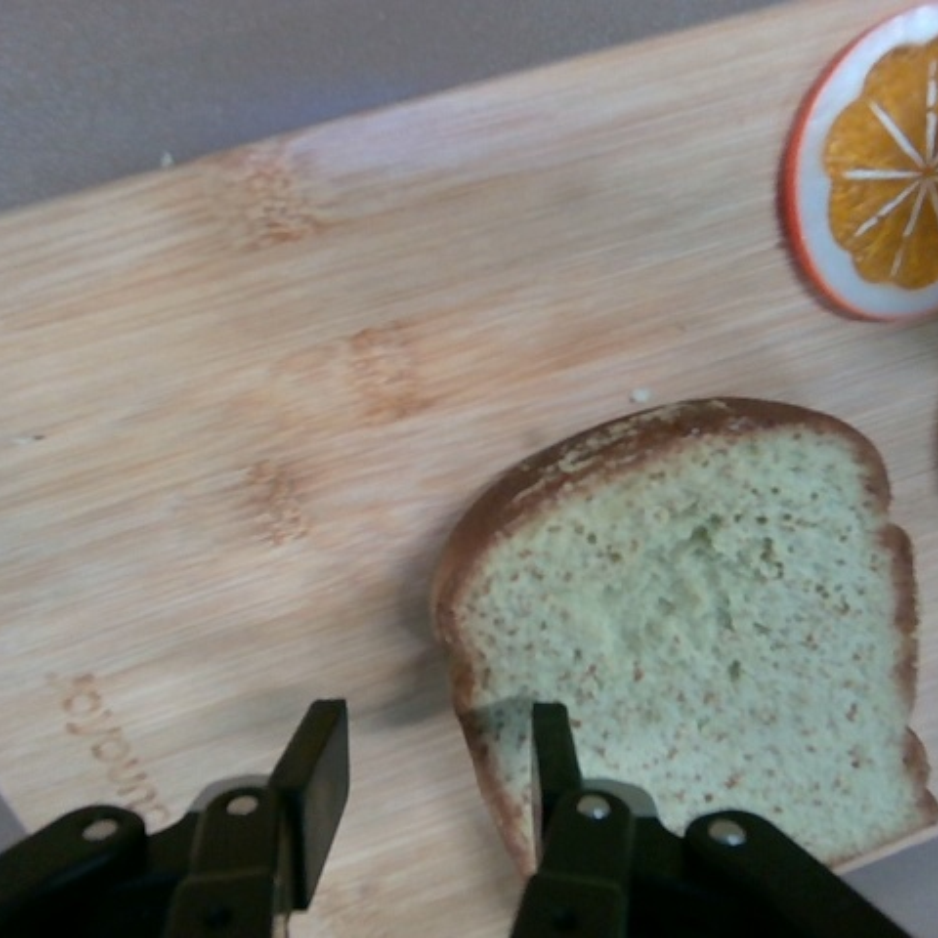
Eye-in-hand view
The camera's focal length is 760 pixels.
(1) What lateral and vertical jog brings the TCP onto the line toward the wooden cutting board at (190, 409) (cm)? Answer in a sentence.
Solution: Correction is 5 cm to the left and 7 cm up.
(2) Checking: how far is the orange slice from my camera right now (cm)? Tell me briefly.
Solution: Approximately 15 cm.
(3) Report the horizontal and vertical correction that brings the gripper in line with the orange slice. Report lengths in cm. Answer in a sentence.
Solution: Adjust 9 cm to the right and 12 cm up.
